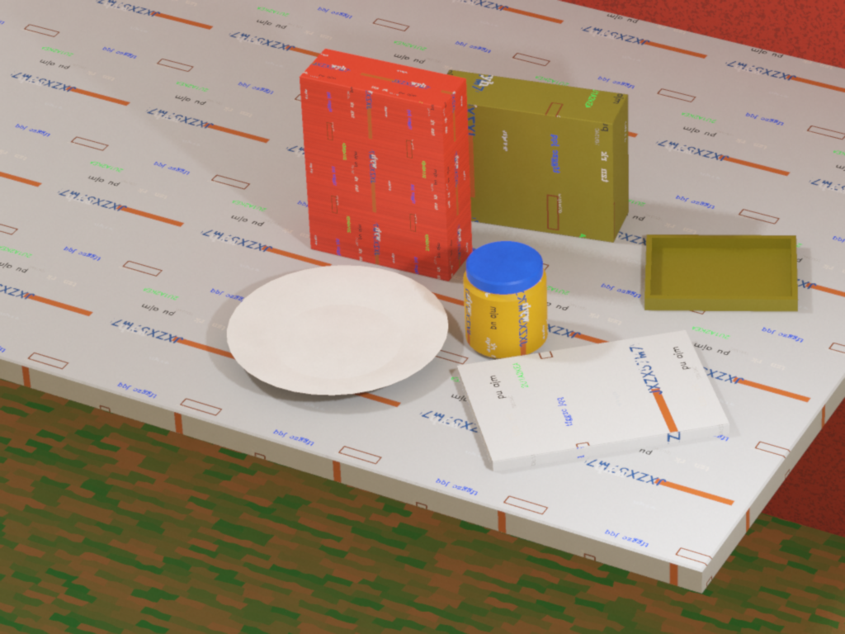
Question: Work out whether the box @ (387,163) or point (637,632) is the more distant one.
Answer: Point (637,632)

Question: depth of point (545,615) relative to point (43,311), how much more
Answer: 0.62 meters

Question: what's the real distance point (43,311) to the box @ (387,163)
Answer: 0.40 meters

